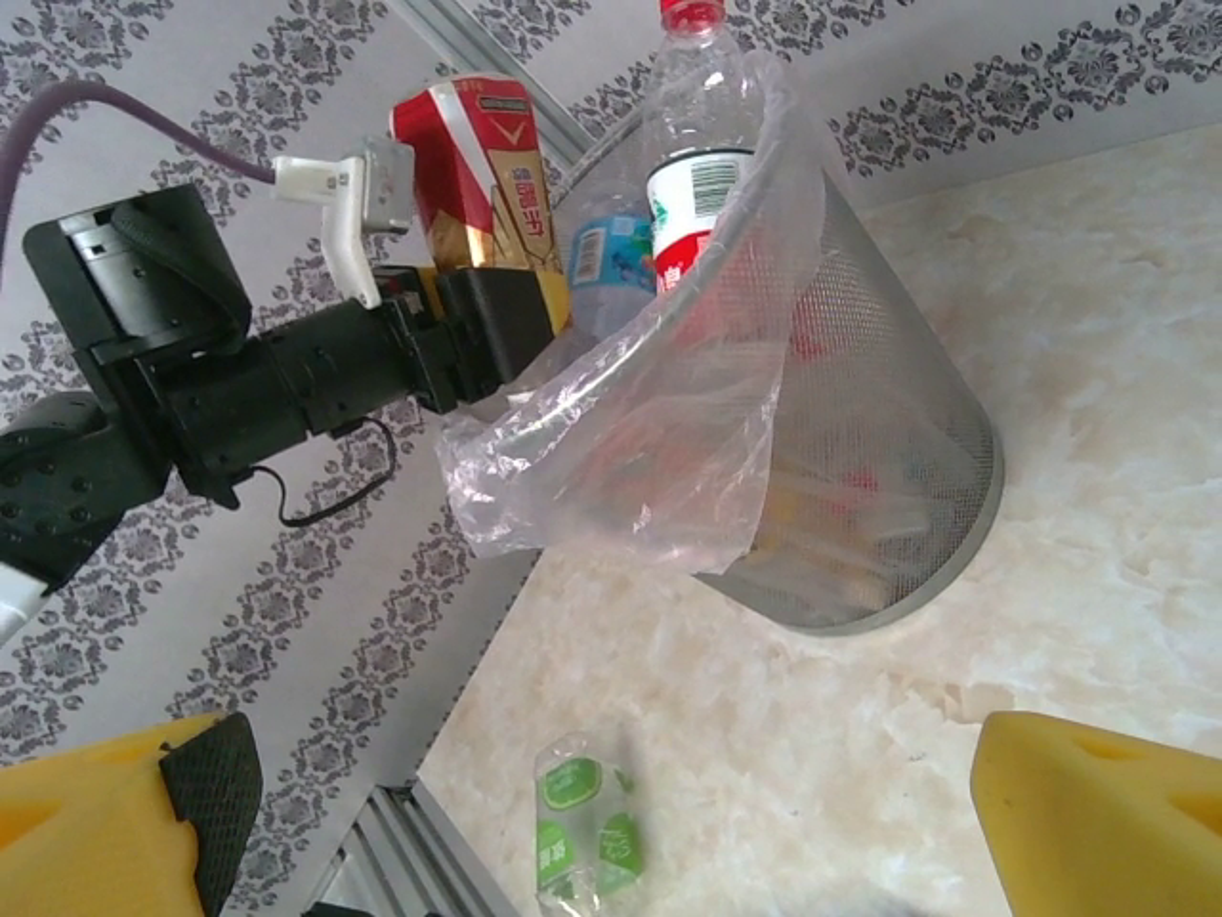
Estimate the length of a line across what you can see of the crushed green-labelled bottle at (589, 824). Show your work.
Real size ≈ 6.9 cm
Endpoints: (538, 826), (637, 824)
Size in the image = √((637 - 538)² + (826 - 824)²) = 99 px
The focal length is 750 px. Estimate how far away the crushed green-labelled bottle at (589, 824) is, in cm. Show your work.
Depth = focal length · real size / size in the image = 750 · 6.9 / 99 = 52.3 cm
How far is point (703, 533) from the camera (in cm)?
36.7
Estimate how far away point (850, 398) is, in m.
0.37
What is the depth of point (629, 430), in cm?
32.4
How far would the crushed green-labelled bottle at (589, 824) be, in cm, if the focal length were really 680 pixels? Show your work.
Depth = focal length · real size / size in the image = 680 · 6.9 / 99 = 47.4 cm
